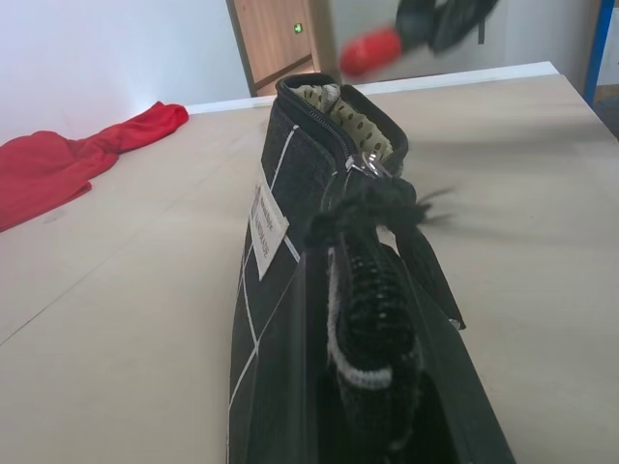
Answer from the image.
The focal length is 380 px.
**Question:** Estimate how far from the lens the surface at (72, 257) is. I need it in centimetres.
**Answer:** Around 32.0 cm.

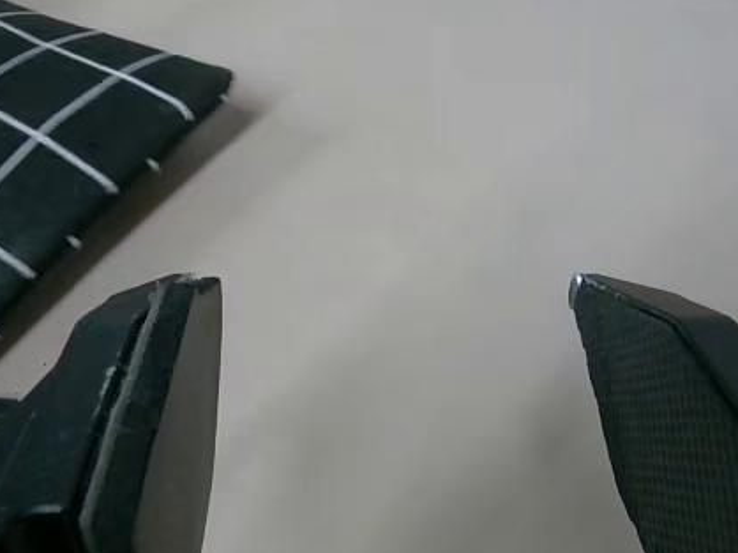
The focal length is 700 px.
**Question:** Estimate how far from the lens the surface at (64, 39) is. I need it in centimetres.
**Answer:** Around 24.6 cm.

